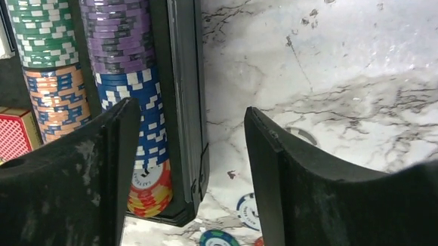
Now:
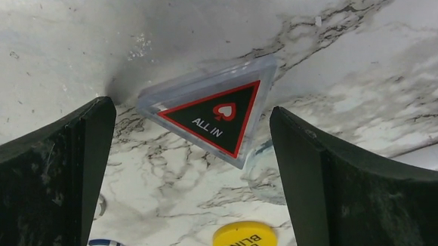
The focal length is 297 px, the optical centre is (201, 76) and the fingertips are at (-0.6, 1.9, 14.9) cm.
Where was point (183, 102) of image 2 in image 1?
out of view
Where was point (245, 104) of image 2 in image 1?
out of view
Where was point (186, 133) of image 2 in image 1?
out of view
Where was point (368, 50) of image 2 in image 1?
out of view
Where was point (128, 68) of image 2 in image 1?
out of view
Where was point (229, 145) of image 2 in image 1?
out of view
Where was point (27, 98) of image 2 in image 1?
[352, 43]
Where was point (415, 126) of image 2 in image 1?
out of view
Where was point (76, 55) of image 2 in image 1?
[429, 28]
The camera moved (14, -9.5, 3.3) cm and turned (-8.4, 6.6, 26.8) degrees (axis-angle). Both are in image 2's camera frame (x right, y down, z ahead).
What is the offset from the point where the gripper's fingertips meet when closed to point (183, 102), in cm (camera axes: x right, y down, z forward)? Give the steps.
Match in image 1: out of view, so can't triangulate
Estimated depth ≈ 14.6 cm
Right of the camera = (x − centre x) × depth ÷ focal length = (183 − 201) × 14.6 ÷ 297 = -0.9 cm
Down from the camera = (y − centre y) × depth ÷ focal length = (102 − 76) × 14.6 ÷ 297 = 1.3 cm
From the fingertips = (right, down, depth) − fingertips = (-0.9, 1.3, 14.6) − (-0.6, 1.9, 14.9) = (-0.3, -0.6, -0.3) cm
If I closed now, would that point be between the fingertips? yes
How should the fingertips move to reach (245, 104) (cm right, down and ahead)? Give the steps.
Match in image 1: out of view, so can't triangulate
Estimated depth ≈ 14.7 cm
Right of the camera = (x − centre x) × depth ÷ focal length = (245 − 201) × 14.7 ÷ 297 = 2.2 cm
Down from the camera = (y − centre y) × depth ÷ focal length = (104 − 76) × 14.7 ÷ 297 = 1.4 cm
From the fingertips = (right, down, depth) − fingertips = (2.2, 1.4, 14.7) − (-0.6, 1.9, 14.9) = (2.8, -0.5, -0.2) cm
If I closed now, would that point be between the fingertips? maybe
